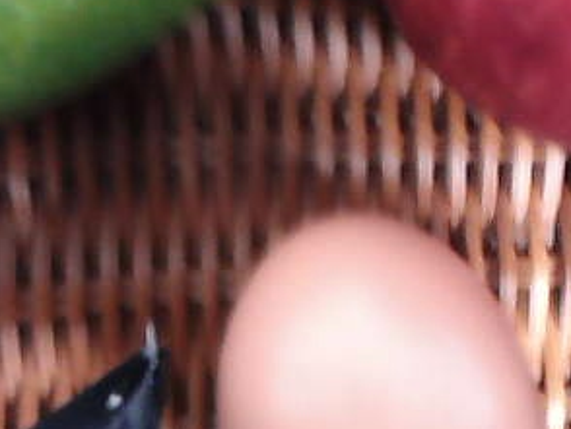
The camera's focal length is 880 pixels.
Distance of the basket located at (379,164) from the lens (inches)? Tell me briefly.
Somewhere near 5.6 in.
Answer this for the image: pixel (280,379) closer to the camera than pixel (451,111)?
yes
How far from the camera would you say pixel (302,98) is (inches)? Tell me briefly.
About 5.5 in.
Pixel (138,426) or pixel (461,231), farther from camera? Tell me briefly.
My answer is pixel (461,231).
Camera distance of pixel (358,101) (inches)? Tell me briefly.
5.5 in.
What's the range from the camera to pixel (535,45) (inches)? Tell me briefly.
Around 3.2 in.
